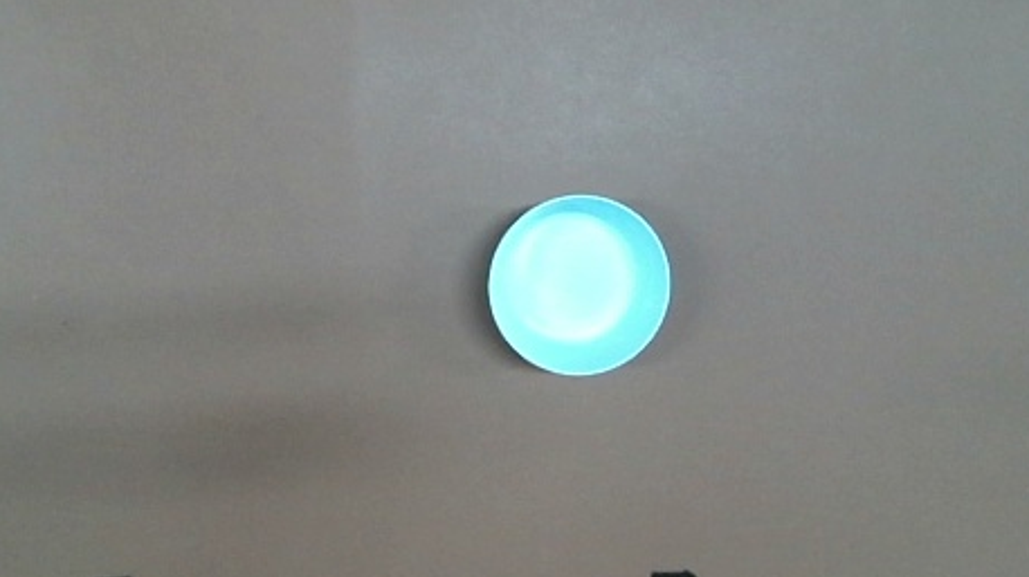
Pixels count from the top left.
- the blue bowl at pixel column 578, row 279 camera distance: 0.61 m
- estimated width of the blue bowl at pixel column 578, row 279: 0.12 m
